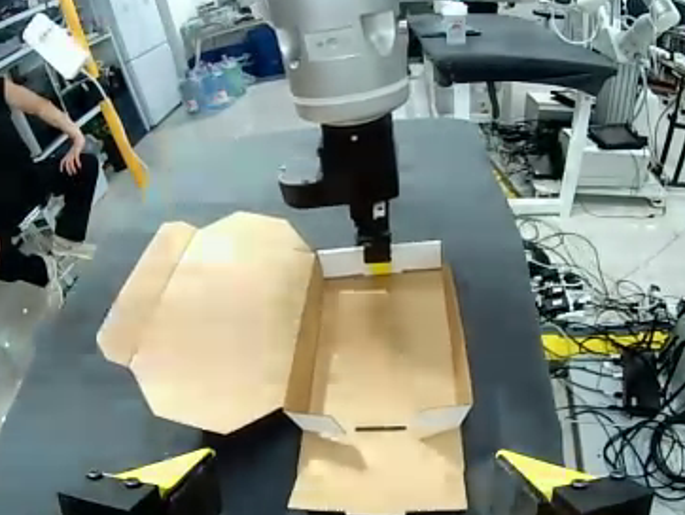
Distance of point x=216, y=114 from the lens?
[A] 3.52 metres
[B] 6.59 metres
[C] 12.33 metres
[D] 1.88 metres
A
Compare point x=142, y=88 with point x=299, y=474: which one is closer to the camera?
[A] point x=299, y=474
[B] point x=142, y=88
A
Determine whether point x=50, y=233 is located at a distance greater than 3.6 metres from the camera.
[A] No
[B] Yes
A
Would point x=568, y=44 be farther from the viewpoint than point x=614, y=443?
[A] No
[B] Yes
B
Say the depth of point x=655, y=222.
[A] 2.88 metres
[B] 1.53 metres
B
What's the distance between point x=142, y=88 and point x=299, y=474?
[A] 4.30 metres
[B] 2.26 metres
A
